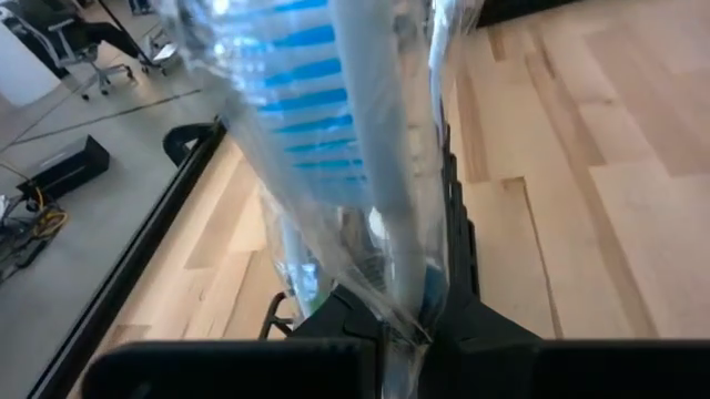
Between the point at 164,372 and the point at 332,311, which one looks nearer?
the point at 164,372

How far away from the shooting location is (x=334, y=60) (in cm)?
6.1

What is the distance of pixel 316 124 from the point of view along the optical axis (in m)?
0.068

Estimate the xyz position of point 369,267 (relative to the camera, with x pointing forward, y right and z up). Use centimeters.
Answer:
(7.5, 0.2, -1.3)

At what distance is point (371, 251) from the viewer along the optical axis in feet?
0.243

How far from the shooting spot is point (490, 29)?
534mm

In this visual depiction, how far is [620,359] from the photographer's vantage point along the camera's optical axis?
0.116 feet

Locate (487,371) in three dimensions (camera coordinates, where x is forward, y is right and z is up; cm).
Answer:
(4.8, 1.7, -2.3)

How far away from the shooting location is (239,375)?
0.117 feet

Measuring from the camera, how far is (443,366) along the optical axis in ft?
0.211

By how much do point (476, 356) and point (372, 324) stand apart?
0.75 inches

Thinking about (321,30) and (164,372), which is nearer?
(164,372)

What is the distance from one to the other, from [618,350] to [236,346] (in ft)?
0.124

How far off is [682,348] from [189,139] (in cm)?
55.2

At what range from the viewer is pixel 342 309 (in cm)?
6.9

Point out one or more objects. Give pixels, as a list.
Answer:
- wrapped toothbrush (372, 166)

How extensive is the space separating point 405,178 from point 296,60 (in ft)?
0.097

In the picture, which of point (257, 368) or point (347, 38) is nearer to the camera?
point (257, 368)
